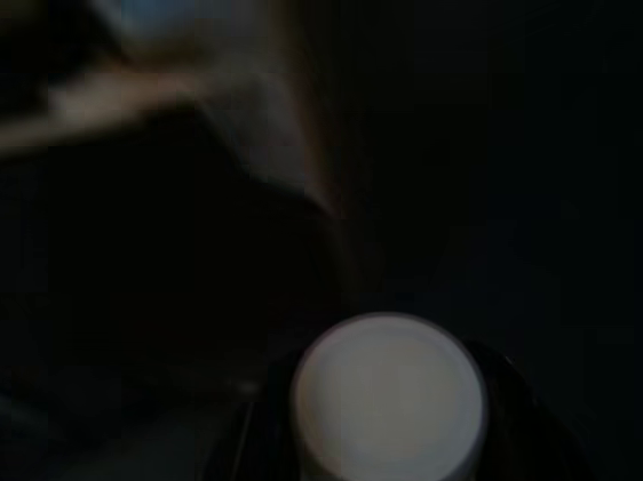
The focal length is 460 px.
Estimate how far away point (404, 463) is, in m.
0.071
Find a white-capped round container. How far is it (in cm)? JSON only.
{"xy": [388, 397], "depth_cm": 7.5}
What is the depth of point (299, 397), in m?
0.078
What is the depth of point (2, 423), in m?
0.756
